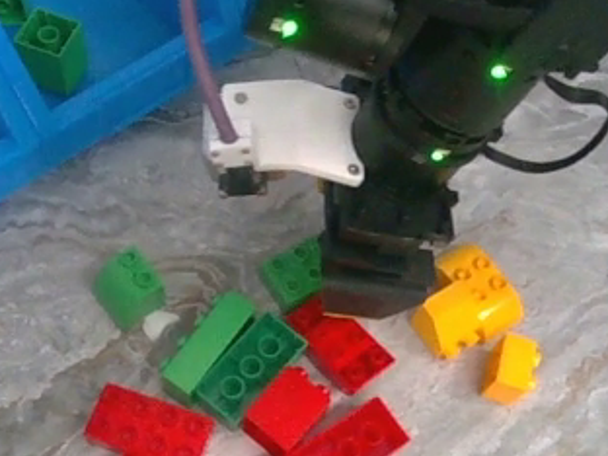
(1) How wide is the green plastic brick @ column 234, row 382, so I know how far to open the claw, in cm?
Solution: I'd say 2.9 cm.
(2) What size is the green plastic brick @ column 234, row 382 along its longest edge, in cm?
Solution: Around 6.8 cm long.
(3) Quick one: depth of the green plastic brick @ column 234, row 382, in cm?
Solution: Estimated at 43.1 cm.
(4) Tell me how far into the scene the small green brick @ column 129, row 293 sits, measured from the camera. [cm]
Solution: Depth: 43.5 cm.
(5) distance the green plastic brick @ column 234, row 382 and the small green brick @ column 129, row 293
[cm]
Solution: About 7.9 cm, straight-line.
